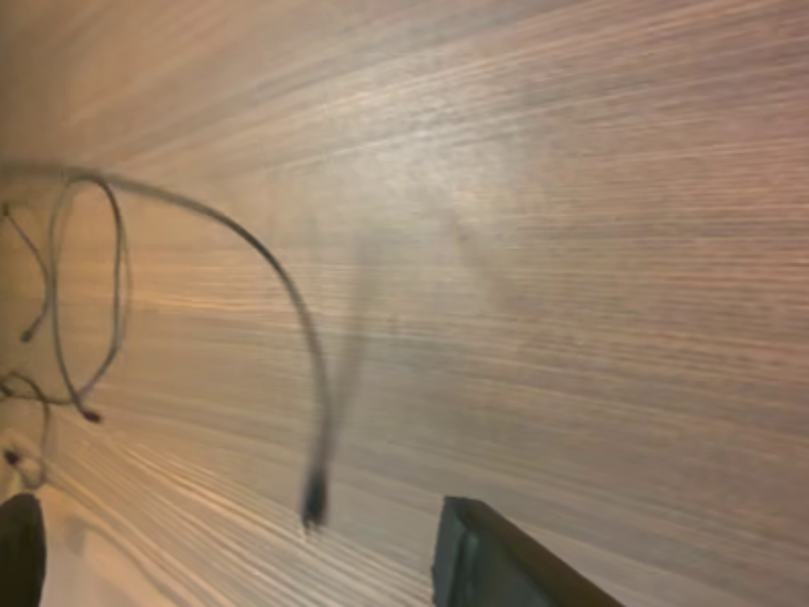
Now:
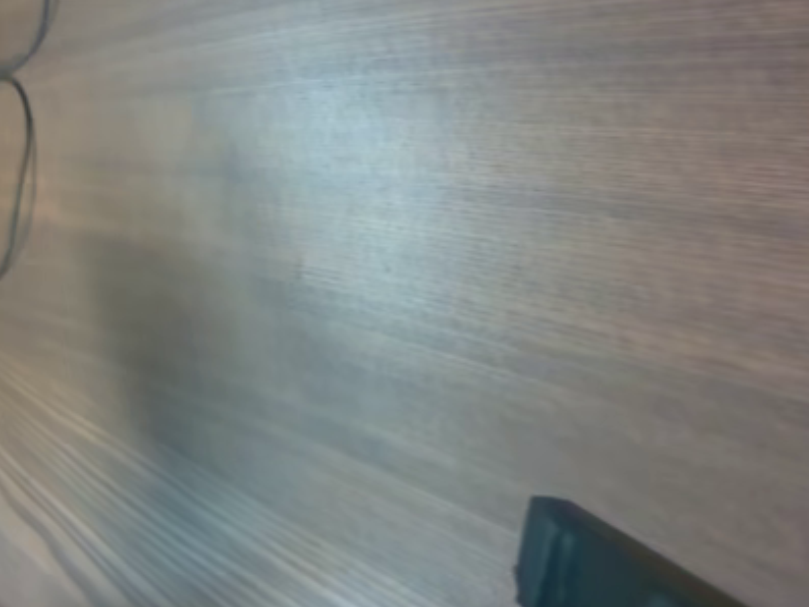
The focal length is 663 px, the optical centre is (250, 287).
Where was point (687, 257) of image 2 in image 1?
[795, 268]
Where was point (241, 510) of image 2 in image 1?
[372, 567]
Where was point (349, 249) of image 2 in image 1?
[440, 299]
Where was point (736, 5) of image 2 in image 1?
[797, 10]
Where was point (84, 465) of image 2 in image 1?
[213, 535]
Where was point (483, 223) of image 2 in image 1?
[571, 258]
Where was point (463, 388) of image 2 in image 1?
[579, 425]
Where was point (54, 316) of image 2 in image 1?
[165, 394]
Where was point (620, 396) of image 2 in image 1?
[748, 417]
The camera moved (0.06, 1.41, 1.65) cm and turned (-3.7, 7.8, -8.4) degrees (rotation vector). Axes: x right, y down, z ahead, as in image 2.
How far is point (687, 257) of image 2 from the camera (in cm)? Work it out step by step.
Same point in image 1: (795, 268)
Lens distortion: small
Corrected for the turn = (795, 268) rotated by (3.7, -7.8, 8.4) degrees = (659, 295)
Disparity in y = 295 − 257 = 38 px
Pixels from centre = 295 − 287 = 8 px
Depth = (focal length × move down − pixels from centre × move ahead) / disparity = (663 × 1.41 − 8 × 1.65) / 38 = (934.83 − 13.2) / 38 = 921.63 / 38 = 24.3 cm
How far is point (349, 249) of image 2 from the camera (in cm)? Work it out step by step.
Same point in image 1: (440, 299)
Lens distortion: small
Corrected for the turn = (440, 299) rotated by (3.7, -7.8, 8.4) degrees = (345, 277)
Disparity in y = 277 − 249 = 28 px
Pixels from centre = 277 − 287 = -10 px
Depth = (focal length × move down − pixels from centre × move ahead) / disparity = (663 × 1.41 − (-10) × 1.65) / 28 = (934.83 − (-16.5)) / 28 = 951.33 / 28 = 34.0 cm
